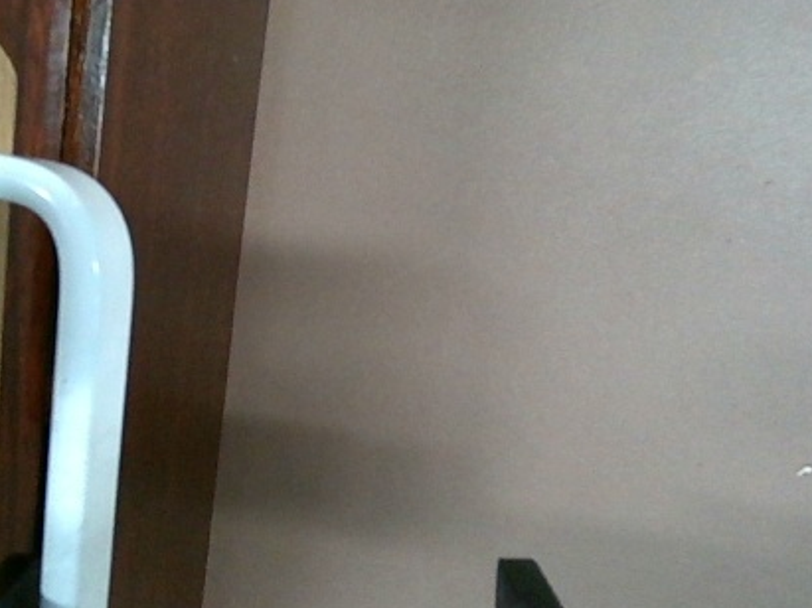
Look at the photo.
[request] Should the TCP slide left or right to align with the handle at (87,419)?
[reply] Left.
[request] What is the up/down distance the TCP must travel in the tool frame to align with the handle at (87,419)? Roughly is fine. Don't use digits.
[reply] Forty-seven millimetres up.
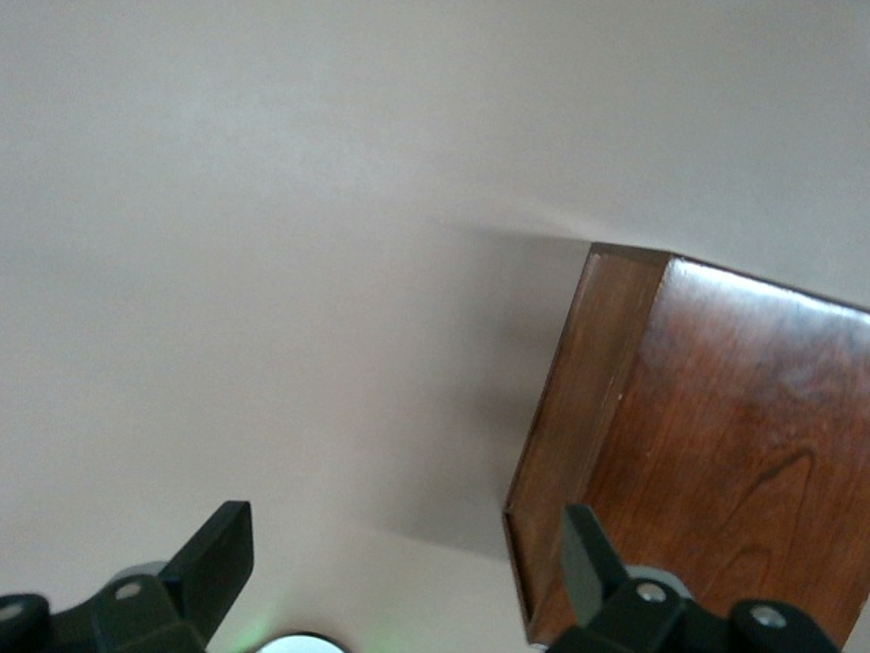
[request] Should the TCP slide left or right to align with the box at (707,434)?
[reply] Right.
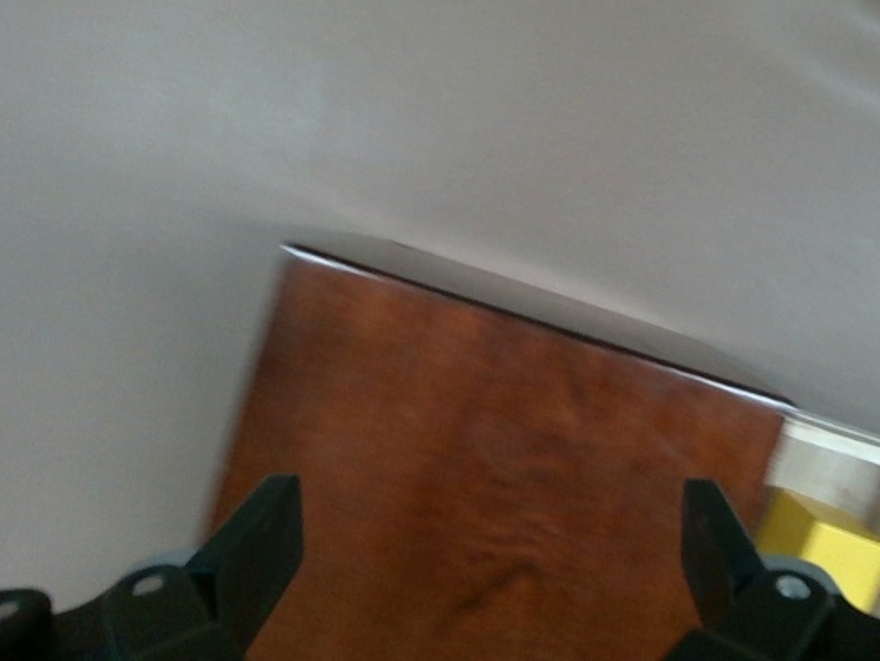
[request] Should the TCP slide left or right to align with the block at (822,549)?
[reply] Right.
